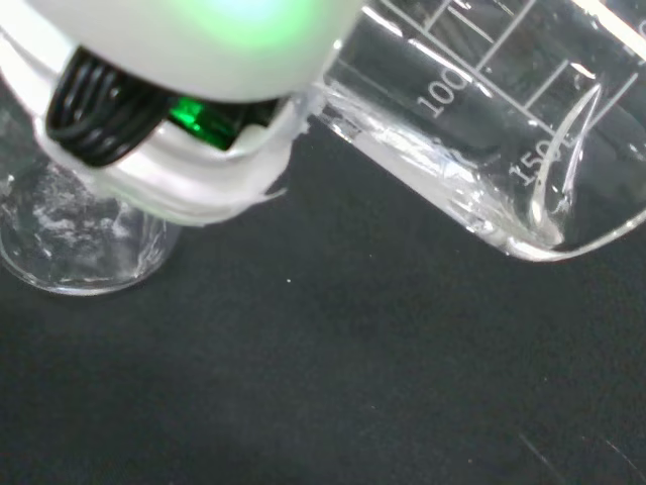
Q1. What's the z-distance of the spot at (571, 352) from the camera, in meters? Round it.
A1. 0.27 m

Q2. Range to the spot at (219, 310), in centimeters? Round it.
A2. 22 cm

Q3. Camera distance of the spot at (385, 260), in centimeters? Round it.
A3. 26 cm

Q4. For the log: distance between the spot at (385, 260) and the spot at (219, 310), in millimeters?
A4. 76 mm

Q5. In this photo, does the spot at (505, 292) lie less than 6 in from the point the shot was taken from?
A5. no

